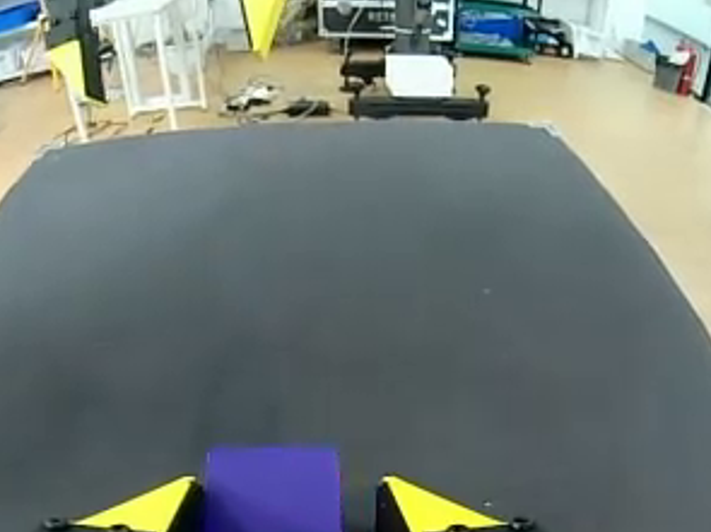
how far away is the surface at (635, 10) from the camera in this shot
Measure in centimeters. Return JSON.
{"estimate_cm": 398.0}
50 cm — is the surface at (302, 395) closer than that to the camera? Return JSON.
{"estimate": true}
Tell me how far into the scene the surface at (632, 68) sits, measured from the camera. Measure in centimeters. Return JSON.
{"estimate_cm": 395.8}
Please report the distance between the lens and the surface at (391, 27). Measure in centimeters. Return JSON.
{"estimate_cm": 331.7}
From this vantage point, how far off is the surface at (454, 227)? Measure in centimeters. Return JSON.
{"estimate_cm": 44.3}
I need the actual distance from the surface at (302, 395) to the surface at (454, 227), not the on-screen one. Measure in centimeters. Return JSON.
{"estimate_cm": 21.7}
